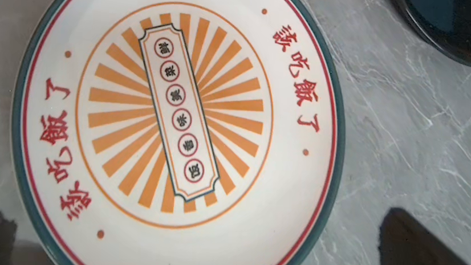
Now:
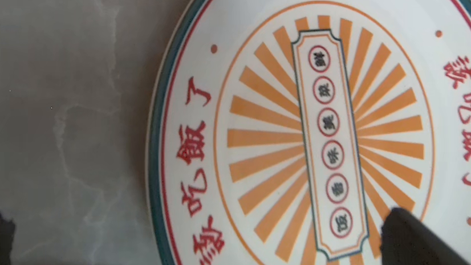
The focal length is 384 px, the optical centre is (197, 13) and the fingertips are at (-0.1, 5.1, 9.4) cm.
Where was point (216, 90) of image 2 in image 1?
[75, 85]
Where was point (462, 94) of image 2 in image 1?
[290, 55]
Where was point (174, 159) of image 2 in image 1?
[37, 142]
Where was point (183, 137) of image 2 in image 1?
[45, 124]
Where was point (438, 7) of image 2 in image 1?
out of view
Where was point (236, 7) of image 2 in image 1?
[84, 19]
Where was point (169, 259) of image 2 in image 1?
[37, 217]
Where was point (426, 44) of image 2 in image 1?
[256, 21]
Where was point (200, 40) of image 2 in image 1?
[53, 49]
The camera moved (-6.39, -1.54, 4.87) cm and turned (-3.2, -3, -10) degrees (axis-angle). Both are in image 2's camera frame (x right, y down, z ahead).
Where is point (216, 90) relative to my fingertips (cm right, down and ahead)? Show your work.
Match in image 1: (75, 85)
Lens distortion: small
Without the rotation = (75, 85) rotated by (3.2, 3, 10) degrees = (89, 42)
Shift in x = 89 - 216 = -127 px
Pixels from centre = 89 - 197 = -108 px
Depth = (focal length * move right - pixels from centre * move ahead) / shift = (384 * (-6.39) - (-108) * 4.87) / (-127) = (-2453.76 - (-525.96)) / (-127) = -1927.8 / (-127) = 15.2 cm
Right of the camera: about 0.8 cm
Down from the camera: about 2.8 cm
Offset = (right, down, depth) - fingertips = (0.8, 2.8, 15.2) - (-0.1, 5.1, 9.4) = (0.9, -2.3, 5.8) cm
Between the fingers? no
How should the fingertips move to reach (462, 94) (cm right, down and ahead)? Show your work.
Match in image 1: (290, 55)
Lens distortion: small
Without the rotation = (290, 55) rotated by (3.2, 3, 10) degrees = (304, 51)
Shift in x = 304 - 462 = -158 px
Pixels from centre = 304 - 197 = 107 px
Depth = (focal length * move right - pixels from centre * move ahead) / shift = (384 * (-6.39) - 107 * 4.87) / (-158) = (-2453.76 - 521.09) / (-158) = -2974.85 / (-158) = 18.8 cm
Right of the camera: about 13.1 cm
Down from the camera: about 3.7 cm
Offset = (right, down, depth) - fingertips = (13.1, 3.7, 18.8) - (-0.1, 5.1, 9.4) = (13.2, -1.4, 9.4) cm
Between the fingers? no
